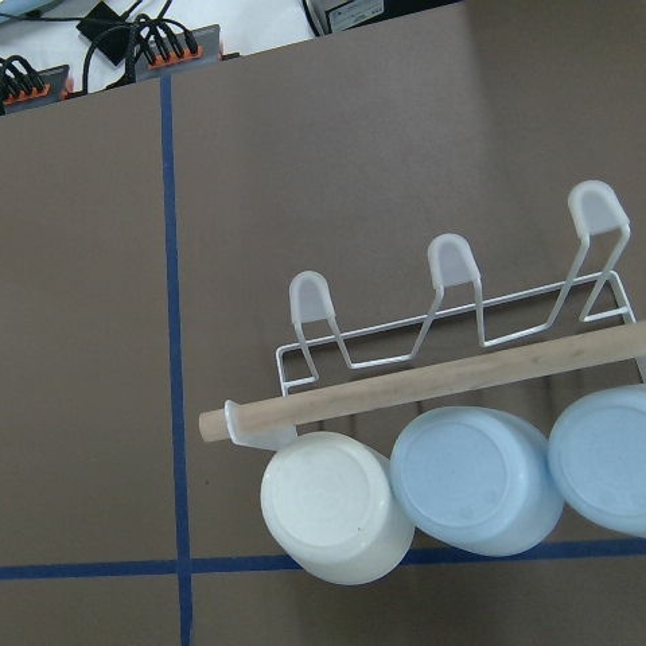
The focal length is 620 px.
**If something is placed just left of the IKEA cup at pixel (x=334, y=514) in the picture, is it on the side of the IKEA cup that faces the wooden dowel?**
no

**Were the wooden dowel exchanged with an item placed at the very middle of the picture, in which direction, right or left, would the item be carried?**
right

